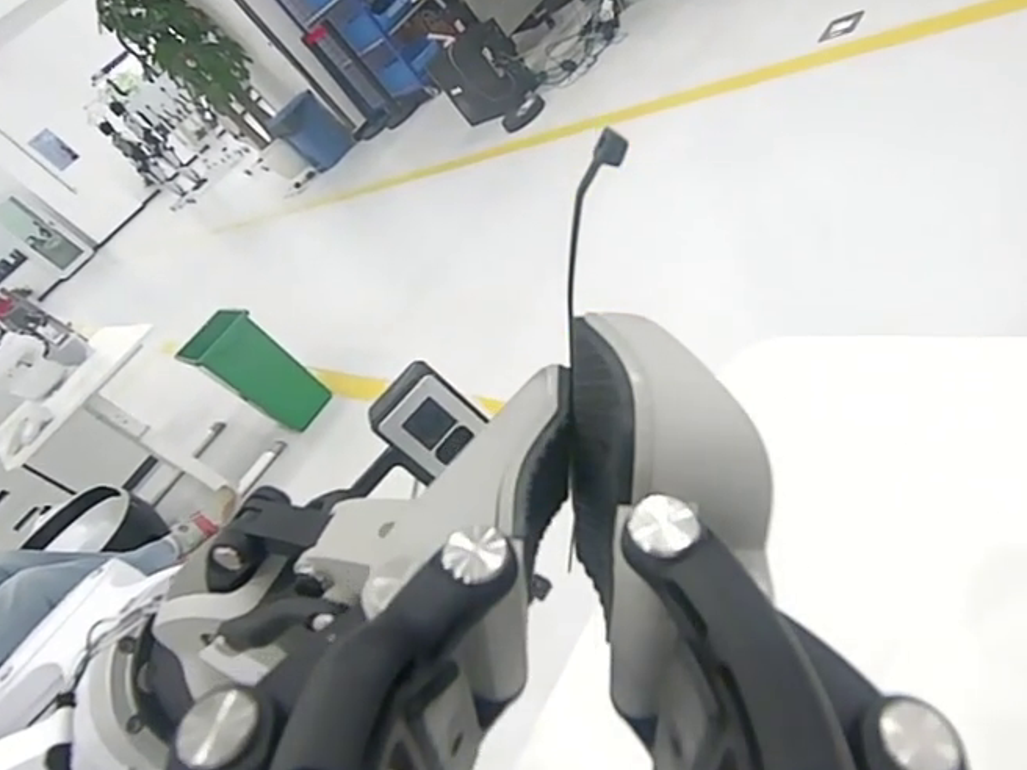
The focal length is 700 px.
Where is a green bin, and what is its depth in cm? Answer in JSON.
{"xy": [232, 346], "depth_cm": 235.4}
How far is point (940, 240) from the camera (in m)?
1.503
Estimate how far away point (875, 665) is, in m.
0.363
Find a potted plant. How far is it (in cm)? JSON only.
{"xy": [141, 8], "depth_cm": 457.9}
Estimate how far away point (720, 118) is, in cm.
241.5
